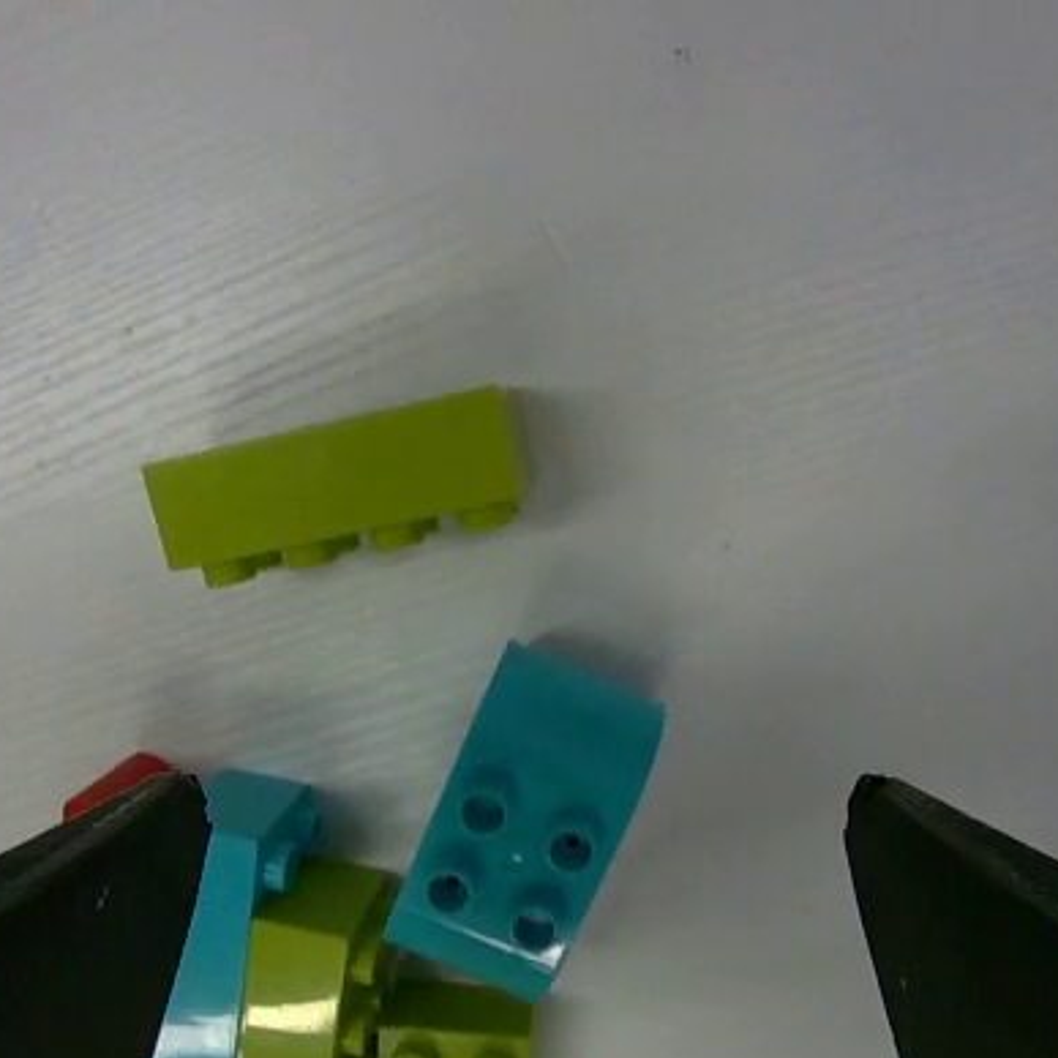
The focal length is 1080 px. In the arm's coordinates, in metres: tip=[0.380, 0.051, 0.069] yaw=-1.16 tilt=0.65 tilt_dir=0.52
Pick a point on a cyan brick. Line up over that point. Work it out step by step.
Cyan brick: at (530, 819)
Going straight down, the gripper lands at: (539, 729)
Offset right in the picture ≈ -0.001 m
Offset up in the picture ≈ -0.016 m
Picture right, in the arm's axes = (cos(yaw), sin(yaw)) = (cos(-1.16), sin(-1.16)) = (0.399, -0.917)
Picture up, in the arm's axes = (-sin(yaw), cos(yaw)) = (0.917, 0.399)
Move = offset right × picture right + offset up × picture up = -0.001 × (0.399, -0.917) + (-0.016) × (0.917, 0.399) = (-0.015, -0.005) m
Target = tip + move = (0.380, 0.051) + (-0.015, -0.005) = (0.365, 0.046) m
Distance to move = √((-0.015)² + (-0.005)²) = 0.016 m
Already lined up (within 0.02 m)? 0.016 < 0.02, so yes
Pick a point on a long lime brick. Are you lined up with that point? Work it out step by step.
Long lime brick: at (339, 484)
Going straight down, the gripper lands at: (539, 729)
Offset right in the picture ≈ -0.034 m
Offset up in the picture ≈ 0.041 m
Picture right, in the arm's axes = (cos(yaw), sin(yaw)) = (cos(-1.16), sin(-1.16)) = (0.399, -0.917)
Picture up, in the arm's axes = (-sin(yaw), cos(yaw)) = (0.917, 0.399)
Move = offset right × picture right + offset up × picture up = -0.034 × (0.399, -0.917) + 0.041 × (0.917, 0.399) = (0.024, 0.048) m
Target = tip + move = (0.380, 0.051) + (0.024, 0.048) = (0.404, 0.099) m
Distance to move = √(0.024² + 0.048²) = 0.054 m
Lined up (within 0.02 m)? 0.054 ≥ 0.02, so no
